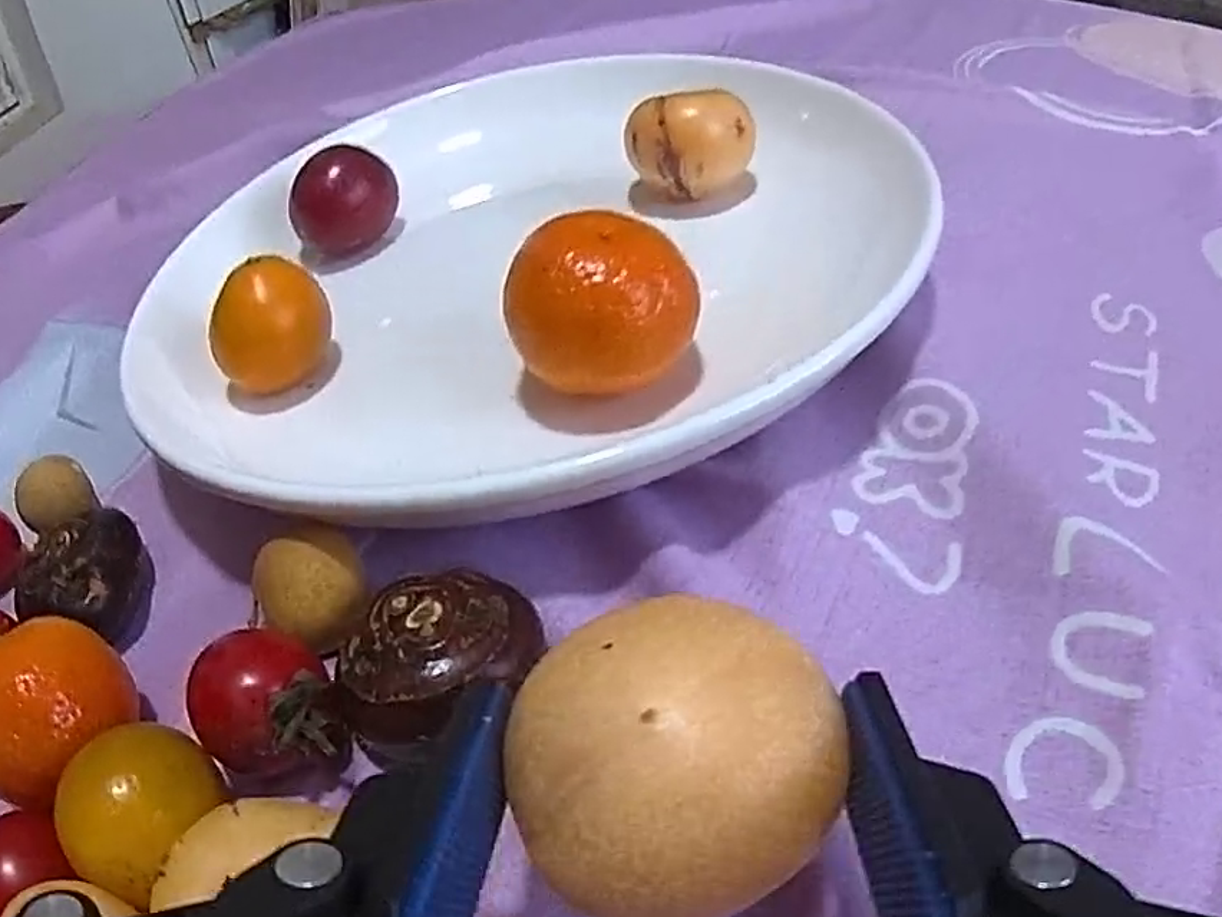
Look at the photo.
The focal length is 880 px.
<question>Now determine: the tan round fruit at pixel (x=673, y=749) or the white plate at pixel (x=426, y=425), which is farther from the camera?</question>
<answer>white plate</answer>
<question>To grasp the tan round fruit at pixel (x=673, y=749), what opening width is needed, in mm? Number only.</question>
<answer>45</answer>
